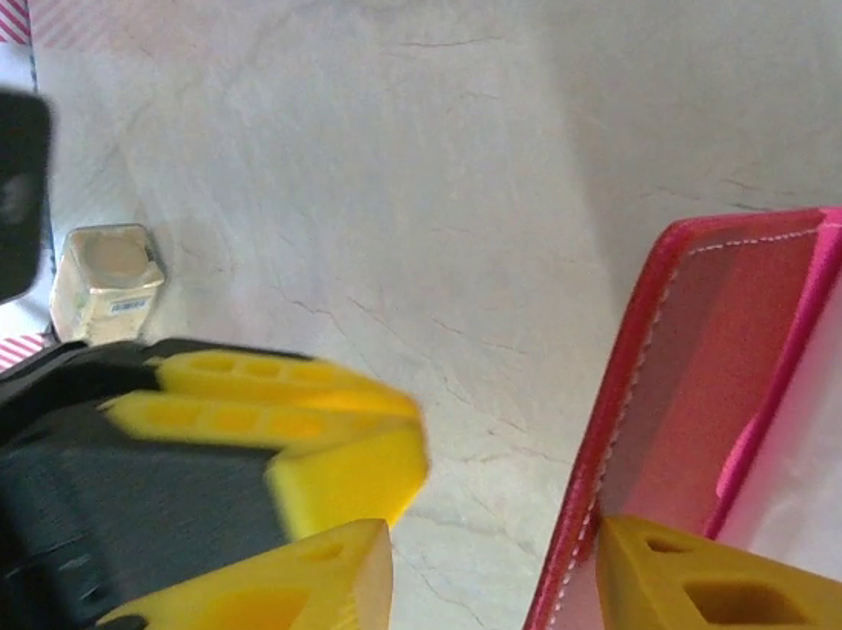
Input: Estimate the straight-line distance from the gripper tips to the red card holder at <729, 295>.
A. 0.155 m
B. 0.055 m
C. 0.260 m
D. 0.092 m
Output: B
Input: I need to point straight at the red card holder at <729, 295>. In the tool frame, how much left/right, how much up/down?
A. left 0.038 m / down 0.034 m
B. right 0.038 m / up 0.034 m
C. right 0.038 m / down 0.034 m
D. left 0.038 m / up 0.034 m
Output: B
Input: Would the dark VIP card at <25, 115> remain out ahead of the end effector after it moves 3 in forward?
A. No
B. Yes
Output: A
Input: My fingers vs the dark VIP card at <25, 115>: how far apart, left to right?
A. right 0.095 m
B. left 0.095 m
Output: B
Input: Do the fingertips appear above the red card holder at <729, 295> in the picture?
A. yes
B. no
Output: B
